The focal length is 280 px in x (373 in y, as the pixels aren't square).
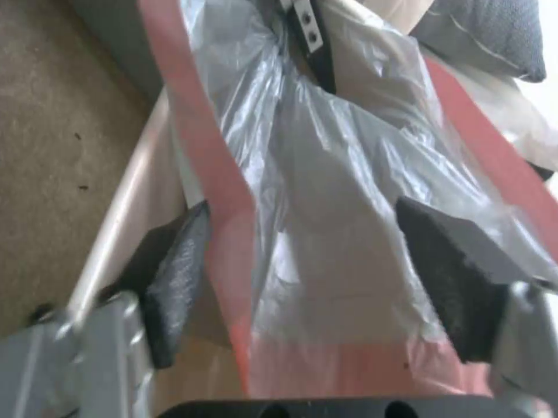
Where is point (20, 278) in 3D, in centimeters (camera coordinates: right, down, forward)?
(-38.0, 7.7, 41.4)

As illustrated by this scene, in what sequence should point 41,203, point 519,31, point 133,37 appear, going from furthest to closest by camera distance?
point 133,37 > point 41,203 > point 519,31

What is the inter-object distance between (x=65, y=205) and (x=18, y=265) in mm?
100

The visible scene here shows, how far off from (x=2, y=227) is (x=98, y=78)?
28.2 cm

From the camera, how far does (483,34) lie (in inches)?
14.89

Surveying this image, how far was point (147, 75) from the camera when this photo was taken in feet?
2.099

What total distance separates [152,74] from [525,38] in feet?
2.195

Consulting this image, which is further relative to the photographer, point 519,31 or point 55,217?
point 55,217

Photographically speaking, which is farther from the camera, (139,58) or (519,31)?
(139,58)

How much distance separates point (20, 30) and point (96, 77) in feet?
0.400

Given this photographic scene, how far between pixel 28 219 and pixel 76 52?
0.266m

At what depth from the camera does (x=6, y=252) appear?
40.5 cm

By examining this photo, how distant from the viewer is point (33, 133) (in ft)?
1.510

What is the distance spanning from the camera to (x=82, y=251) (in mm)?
499

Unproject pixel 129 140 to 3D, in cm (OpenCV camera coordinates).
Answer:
(-32.8, -11.3, 62.0)

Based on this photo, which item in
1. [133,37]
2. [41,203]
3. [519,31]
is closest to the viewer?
[519,31]

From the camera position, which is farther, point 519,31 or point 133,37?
point 133,37

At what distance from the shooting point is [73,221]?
494 mm

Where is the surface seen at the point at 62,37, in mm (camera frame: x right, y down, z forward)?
(-407, -242, 526)

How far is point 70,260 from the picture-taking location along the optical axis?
0.482m

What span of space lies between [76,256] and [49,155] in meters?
0.136

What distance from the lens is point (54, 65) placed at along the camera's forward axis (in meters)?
0.506

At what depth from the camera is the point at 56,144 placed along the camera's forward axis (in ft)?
1.604
